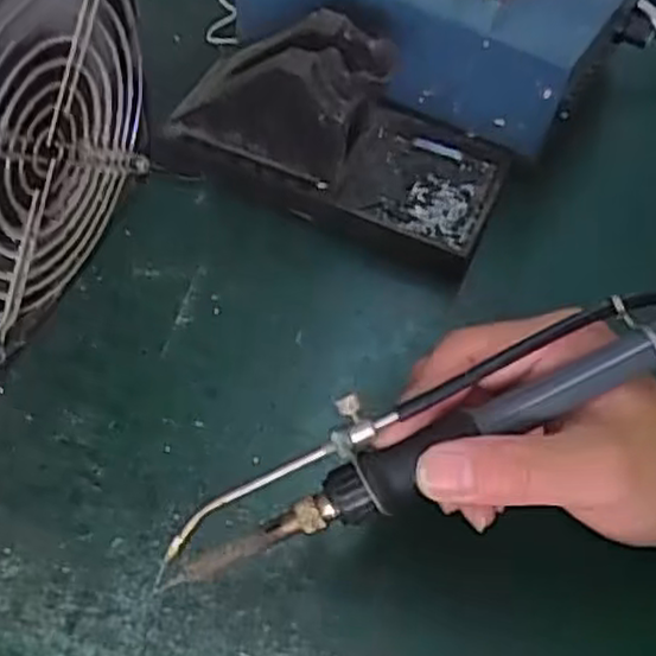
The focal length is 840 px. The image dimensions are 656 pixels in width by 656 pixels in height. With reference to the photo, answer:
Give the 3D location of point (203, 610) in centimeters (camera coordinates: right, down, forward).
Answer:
(-4.6, 10.5, 30.4)

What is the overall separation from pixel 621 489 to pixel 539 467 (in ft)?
0.086

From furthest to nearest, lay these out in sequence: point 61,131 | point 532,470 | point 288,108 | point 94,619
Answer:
point 288,108
point 61,131
point 94,619
point 532,470

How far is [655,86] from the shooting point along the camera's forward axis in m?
0.481

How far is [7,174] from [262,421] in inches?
5.52

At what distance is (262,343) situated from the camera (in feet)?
1.229

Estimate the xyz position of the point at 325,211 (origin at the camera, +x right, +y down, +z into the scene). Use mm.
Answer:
(-2, -55, 402)

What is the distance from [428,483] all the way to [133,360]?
0.518 ft

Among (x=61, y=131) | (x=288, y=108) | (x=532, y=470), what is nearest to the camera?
(x=532, y=470)

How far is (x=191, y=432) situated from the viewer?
0.345 metres

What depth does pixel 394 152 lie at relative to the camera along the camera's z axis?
1.429ft

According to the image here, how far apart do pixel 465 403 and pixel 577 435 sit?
0.116ft

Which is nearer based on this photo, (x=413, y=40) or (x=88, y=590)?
(x=88, y=590)

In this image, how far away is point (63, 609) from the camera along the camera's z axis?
0.300 meters

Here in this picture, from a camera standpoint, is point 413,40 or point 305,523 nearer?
point 305,523

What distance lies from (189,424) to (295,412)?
4.5 centimetres

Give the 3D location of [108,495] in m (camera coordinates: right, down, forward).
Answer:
(-0.087, 0.067, 0.327)

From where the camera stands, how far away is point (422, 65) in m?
0.417

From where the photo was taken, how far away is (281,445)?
34.7 cm

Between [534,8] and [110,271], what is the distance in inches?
8.90

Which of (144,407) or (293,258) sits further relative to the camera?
(293,258)

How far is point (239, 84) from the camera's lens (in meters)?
0.390

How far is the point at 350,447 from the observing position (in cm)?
27.4
